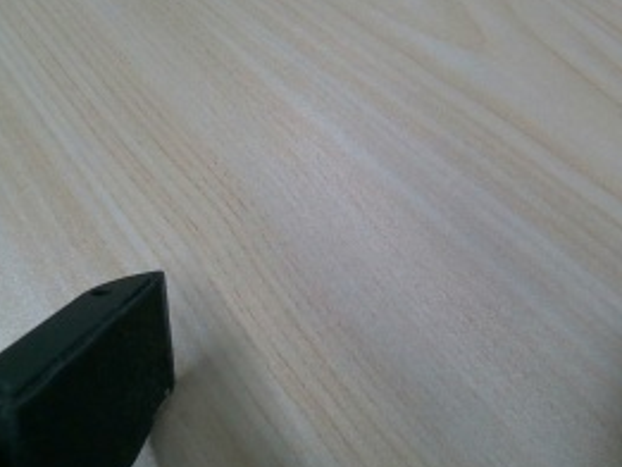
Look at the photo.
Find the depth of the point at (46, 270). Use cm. About 12 centimetres from the camera.
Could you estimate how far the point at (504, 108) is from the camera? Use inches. 5 inches from the camera.
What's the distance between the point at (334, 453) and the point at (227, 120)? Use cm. It comes to 8 centimetres.
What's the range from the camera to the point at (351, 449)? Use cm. The point at (351, 449) sits about 9 centimetres away.
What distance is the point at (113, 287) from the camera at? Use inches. Depth: 3 inches.
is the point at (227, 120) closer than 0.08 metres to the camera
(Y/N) N
